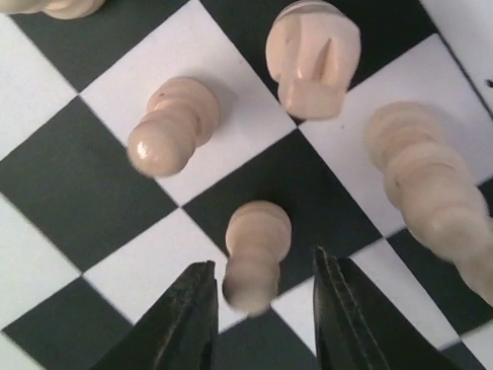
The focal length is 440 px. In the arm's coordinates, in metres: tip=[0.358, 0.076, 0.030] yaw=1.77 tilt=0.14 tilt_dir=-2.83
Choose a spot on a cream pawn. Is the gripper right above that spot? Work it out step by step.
Cream pawn: at (254, 253)
Going straight down, the gripper lands at: (273, 285)
Error right in the picture ≈ -0.004 m
Error up in the picture ≈ 0.008 m
Picture right, in the arm's axes = (cos(yaw), sin(yaw)) = (cos(1.77), sin(1.77)) = (-0.198, 0.980)
Picture up, in the arm's axes = (-sin(yaw), cos(yaw)) = (-0.980, -0.198)
Move = error right × picture right + error up × picture up = -0.004 × (-0.198, 0.980) + 0.008 × (-0.980, -0.198) = (-0.007, -0.006) m
Goal = tip + move = (0.358, 0.076) + (-0.007, -0.006) = (0.351, 0.070) m
Length of the move = √((-0.007)² + (-0.006)²) = 0.009 m
Lined up (within 0.02 m)? 0.009 < 0.02, so yes
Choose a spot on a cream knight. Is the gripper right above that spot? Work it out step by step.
Cream knight: at (312, 56)
Going straight down, the gripper lands at: (273, 285)
Error right in the picture ≈ 0.007 m
Error up in the picture ≈ 0.053 m
Picture right, in the arm's axes = (cos(yaw), sin(yaw)) = (cos(1.77), sin(1.77)) = (-0.198, 0.980)
Picture up, in the arm's axes = (-sin(yaw), cos(yaw)) = (-0.980, -0.198)
Move = error right × picture right + error up × picture up = 0.007 × (-0.198, 0.980) + 0.053 × (-0.980, -0.198) = (-0.053, -0.004) m
Goal = tip + move = (0.358, 0.076) + (-0.053, -0.004) = (0.305, 0.072) m
Length of the move = √((-0.053)² + (-0.004)²) = 0.053 m
Lined up (within 0.02 m)? 0.053 ≥ 0.02, so no
